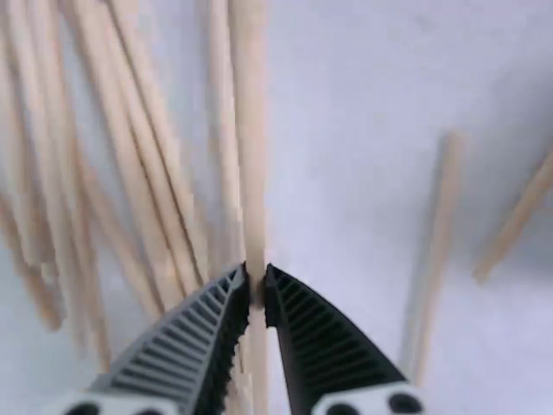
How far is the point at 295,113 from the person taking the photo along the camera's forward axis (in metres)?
0.128

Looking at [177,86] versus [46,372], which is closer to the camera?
[177,86]

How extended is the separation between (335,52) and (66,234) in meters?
0.116

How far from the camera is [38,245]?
14.7 cm

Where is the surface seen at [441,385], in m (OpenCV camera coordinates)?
(0.081, 0.086, 0.193)

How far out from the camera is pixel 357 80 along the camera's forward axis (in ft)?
0.407

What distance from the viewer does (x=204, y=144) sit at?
134 millimetres

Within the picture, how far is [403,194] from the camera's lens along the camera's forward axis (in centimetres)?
14.3

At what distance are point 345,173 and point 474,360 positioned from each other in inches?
4.53

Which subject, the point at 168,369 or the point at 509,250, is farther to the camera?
the point at 509,250

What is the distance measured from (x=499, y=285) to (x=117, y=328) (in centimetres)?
16.3

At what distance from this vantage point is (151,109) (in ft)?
0.418

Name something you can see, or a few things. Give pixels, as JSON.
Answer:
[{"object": "wooden chopsticks", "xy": [251, 130]}]

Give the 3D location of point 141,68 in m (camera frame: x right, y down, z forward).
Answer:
(-0.042, -0.044, 0.122)

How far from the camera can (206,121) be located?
131 mm

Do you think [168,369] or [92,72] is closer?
[168,369]

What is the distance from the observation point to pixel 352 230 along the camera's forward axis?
0.149m

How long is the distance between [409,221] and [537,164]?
0.155 ft
